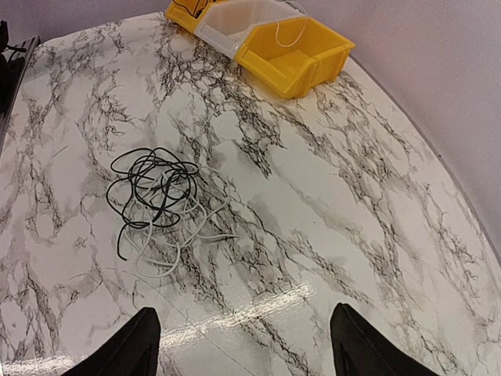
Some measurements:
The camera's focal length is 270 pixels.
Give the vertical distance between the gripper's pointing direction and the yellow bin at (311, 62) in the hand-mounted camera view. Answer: Up by 9.3 cm.
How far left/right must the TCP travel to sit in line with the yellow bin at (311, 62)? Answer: Right by 9.8 cm.
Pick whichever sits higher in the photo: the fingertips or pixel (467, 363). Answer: The fingertips.
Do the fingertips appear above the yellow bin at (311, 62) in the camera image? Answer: No.
